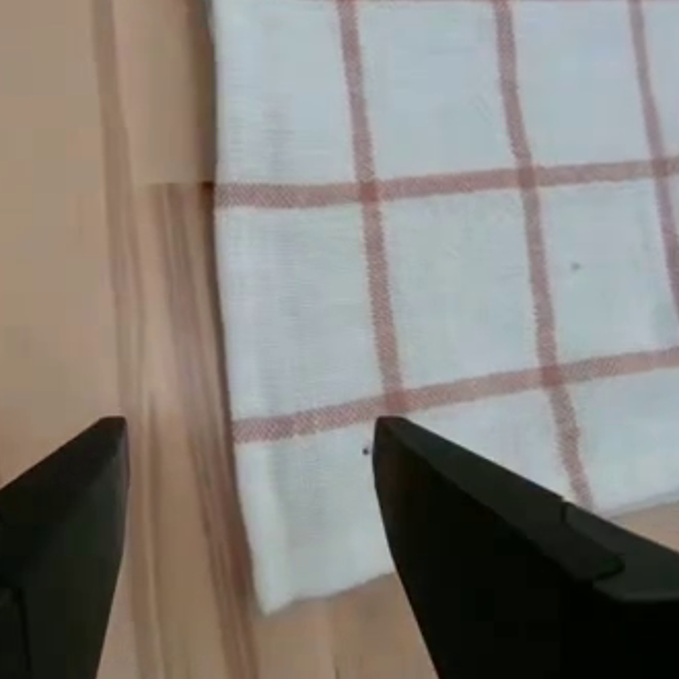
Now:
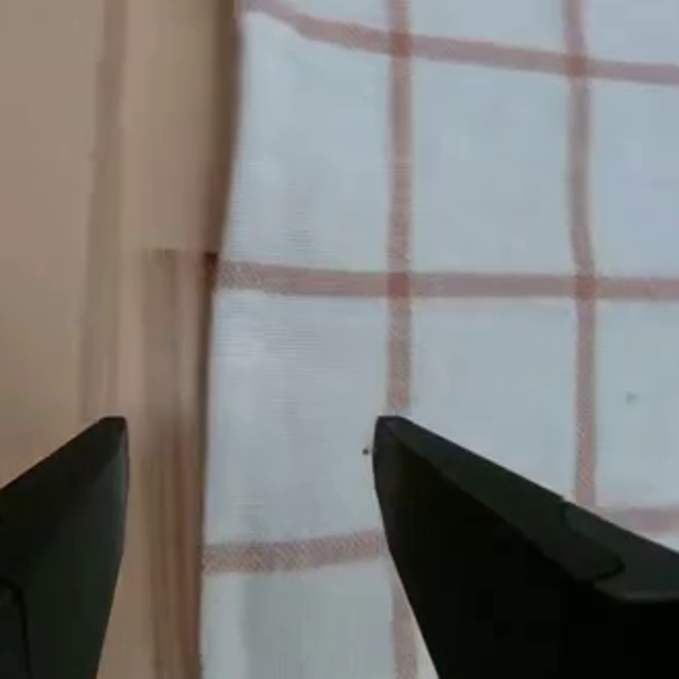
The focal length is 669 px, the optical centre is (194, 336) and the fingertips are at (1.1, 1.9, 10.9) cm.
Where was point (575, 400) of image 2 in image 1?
[529, 272]
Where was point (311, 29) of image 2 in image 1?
out of view
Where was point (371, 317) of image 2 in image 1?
[348, 220]
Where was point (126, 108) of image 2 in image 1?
[121, 72]
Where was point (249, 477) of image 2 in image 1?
[263, 360]
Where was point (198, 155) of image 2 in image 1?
[186, 102]
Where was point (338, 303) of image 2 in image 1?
[319, 211]
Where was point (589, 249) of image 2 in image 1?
[526, 146]
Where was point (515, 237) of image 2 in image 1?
[461, 142]
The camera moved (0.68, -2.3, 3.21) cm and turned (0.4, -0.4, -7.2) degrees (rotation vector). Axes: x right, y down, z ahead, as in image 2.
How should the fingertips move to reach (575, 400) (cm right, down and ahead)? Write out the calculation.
Same point in image 1: (529, 272)
Lens distortion: small
Without the rotation = (529, 272) rotated by (-0.4, 0.4, 7.2) degrees = (540, 319)
Disparity in y = 319 - 400 = -81 px
Pixels from centre = 319 - 336 = -17 px
Depth = (focal length * move down - pixels from centre * move ahead) / disparity = (669 * (-2.3) - (-17) * 3.21) / (-81) = (-1538.7 - (-54.57)) / (-81) = -1484.13 / (-81) = 18.3 cm
Right of the camera = (x - centre x) * depth / focal length = (575 - 194) * 18.3 / 669 = 10.4 cm
Down from the camera = (y - centre y) * depth / focal length = (400 - 336) * 18.3 / 669 = 1.8 cm
From the fingertips = (right, down, depth) - fingertips = (10.4, 1.8, 18.3) - (1.1, 1.9, 10.9) = (9.3, -0.1, 7.4) cm
Between the fingers? no
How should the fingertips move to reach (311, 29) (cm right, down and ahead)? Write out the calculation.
Same point in image 1: out of view, so can't triangulate
Estimated depth: about 17.9 cm
Right of the camera = (x - centre x) * depth / focal length = (311 - 194) * 17.9 / 669 = 3.1 cm
Down from the camera = (y - centre y) * depth / focal length = (29 - 336) * 17.9 / 669 = -8.2 cm
From the fingertips = (right, down, depth) - fingertips = (3.1, -8.2, 17.9) - (1.1, 1.9, 10.9) = (2.0, -10.1, 7.0) cm
Between the fingers? no
